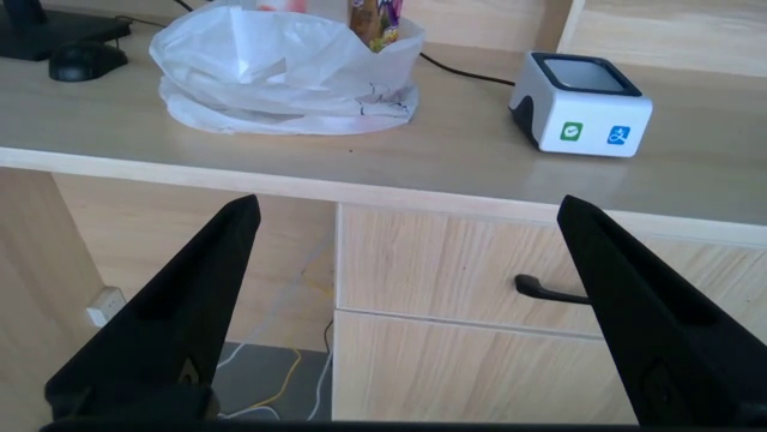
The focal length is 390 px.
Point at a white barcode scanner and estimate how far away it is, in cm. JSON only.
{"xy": [580, 102], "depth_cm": 34.6}
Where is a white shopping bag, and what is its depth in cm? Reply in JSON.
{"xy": [282, 66], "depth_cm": 27.0}
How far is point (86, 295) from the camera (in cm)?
106.3
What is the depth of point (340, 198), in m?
0.30
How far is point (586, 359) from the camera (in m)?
0.42
